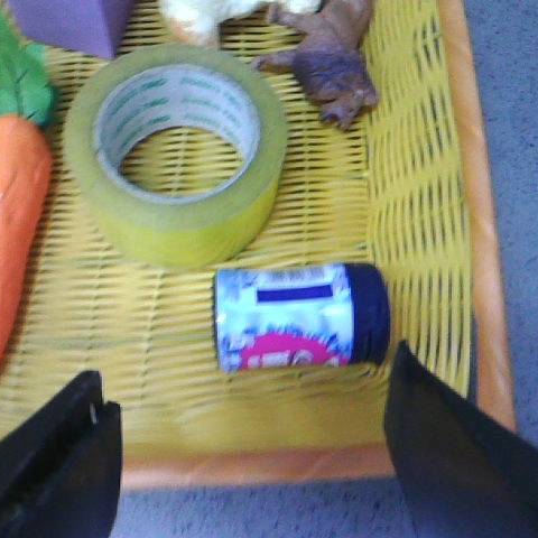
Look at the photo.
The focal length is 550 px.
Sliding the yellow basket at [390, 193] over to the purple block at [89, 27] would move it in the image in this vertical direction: up.
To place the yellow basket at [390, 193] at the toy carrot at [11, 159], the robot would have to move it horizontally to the left in the image.
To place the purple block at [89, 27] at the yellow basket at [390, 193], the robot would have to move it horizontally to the right in the image.
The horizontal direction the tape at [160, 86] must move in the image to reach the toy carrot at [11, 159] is left.
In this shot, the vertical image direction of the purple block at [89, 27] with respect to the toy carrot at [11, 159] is up.
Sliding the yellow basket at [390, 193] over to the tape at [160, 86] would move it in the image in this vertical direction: up.
